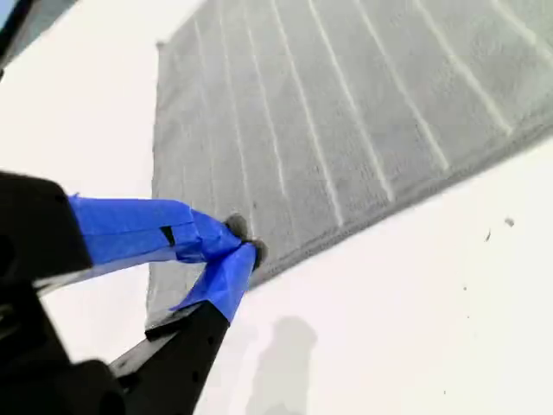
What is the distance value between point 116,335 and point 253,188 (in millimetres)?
134

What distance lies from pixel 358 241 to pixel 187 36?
0.293 metres

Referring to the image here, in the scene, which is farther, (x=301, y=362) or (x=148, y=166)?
(x=148, y=166)

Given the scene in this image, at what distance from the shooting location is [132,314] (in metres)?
0.253

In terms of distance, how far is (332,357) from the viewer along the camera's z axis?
0.533 ft

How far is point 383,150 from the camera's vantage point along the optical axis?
186 mm

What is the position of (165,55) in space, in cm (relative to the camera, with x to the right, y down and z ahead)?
(-11.2, -14.8, 38.6)

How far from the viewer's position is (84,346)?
273 mm

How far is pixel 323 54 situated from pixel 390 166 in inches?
3.92

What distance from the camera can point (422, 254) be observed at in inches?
6.16

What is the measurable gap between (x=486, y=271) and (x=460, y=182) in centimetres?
3.7

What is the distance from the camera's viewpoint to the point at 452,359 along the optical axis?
13.7 centimetres

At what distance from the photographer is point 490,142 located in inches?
6.17

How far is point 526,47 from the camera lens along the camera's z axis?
0.160 metres

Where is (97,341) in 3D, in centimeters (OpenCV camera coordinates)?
(-12.4, 9.1, 26.6)

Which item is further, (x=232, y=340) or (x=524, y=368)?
(x=232, y=340)

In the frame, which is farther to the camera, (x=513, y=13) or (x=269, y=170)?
(x=269, y=170)

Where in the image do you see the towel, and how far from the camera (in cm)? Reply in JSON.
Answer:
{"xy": [346, 113], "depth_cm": 20.9}
